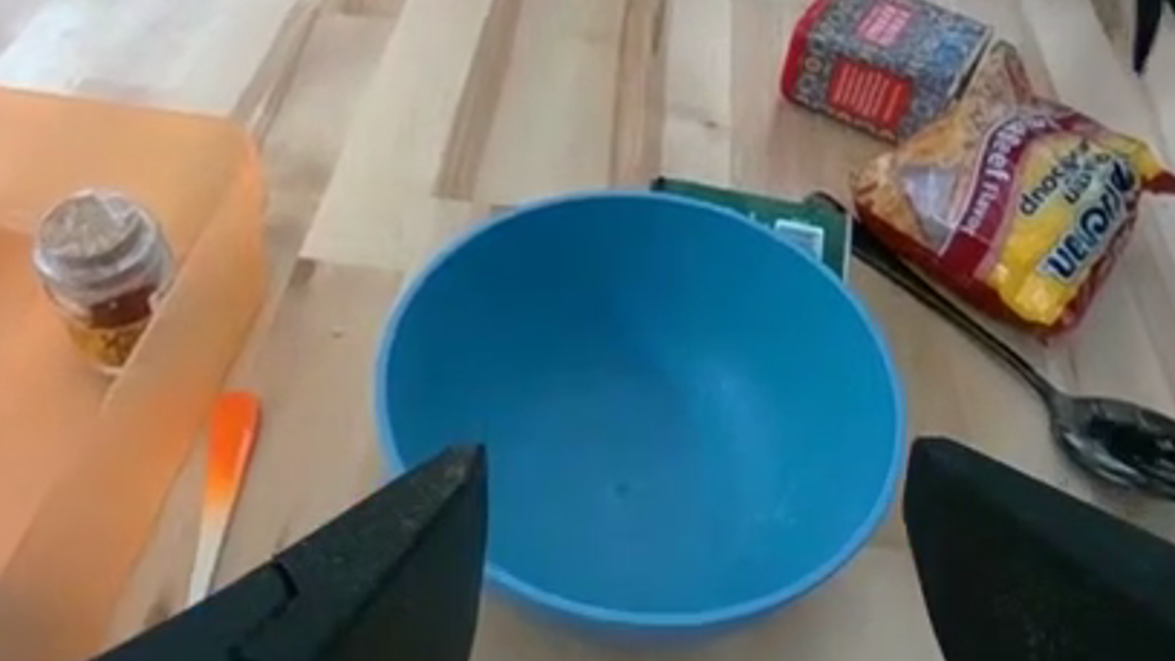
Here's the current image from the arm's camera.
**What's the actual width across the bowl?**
15 centimeters.

